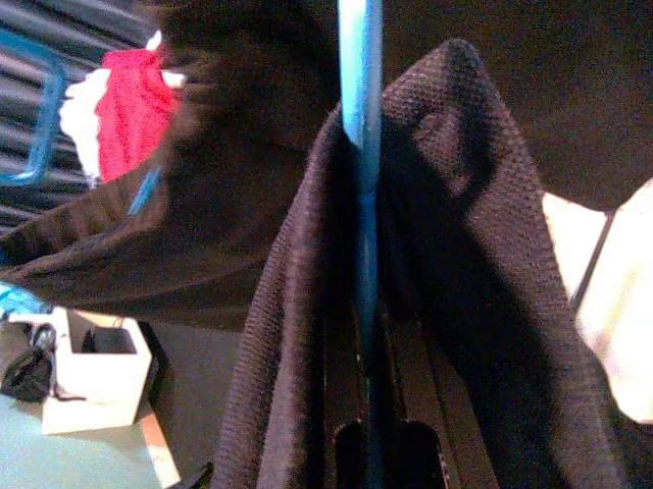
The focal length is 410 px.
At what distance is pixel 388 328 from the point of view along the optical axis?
0.271ft

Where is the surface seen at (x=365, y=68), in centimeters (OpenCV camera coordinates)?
(0.8, -3.3, 8.0)

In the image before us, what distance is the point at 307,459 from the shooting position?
2.71 inches

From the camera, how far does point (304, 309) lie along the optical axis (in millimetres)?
82

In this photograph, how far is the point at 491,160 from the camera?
3.34 inches

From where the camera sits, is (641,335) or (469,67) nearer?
(469,67)

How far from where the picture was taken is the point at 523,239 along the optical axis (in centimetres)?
8.1

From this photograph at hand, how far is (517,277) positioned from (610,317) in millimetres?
830

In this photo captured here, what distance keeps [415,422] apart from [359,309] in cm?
3.0

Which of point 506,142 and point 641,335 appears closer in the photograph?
point 506,142

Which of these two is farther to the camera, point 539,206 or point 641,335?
point 641,335

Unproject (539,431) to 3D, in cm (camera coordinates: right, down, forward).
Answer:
(4.3, 3.9, 8.2)

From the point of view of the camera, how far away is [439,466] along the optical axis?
0.213 feet

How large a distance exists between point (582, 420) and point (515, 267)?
0.101ft

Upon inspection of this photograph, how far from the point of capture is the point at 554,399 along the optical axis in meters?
0.081

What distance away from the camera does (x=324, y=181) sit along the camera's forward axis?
0.084 meters

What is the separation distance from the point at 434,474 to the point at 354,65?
0.244 ft

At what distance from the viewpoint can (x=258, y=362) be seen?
0.298ft

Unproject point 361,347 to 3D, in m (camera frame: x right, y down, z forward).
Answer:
(0.007, 0.022, 0.084)

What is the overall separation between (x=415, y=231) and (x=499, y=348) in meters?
0.033
